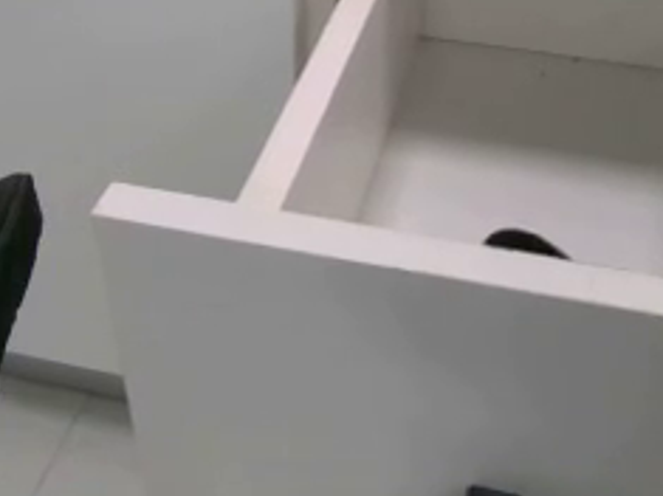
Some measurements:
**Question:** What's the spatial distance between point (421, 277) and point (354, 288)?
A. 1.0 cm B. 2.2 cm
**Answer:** B

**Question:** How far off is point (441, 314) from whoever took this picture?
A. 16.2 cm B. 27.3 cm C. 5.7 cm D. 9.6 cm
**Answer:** B

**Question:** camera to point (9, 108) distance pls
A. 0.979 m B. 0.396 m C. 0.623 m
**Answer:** C

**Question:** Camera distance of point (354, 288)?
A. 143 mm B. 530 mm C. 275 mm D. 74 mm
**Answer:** C

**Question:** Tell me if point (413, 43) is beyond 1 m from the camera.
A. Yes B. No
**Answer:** B

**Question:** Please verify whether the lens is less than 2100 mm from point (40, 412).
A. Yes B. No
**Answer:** A

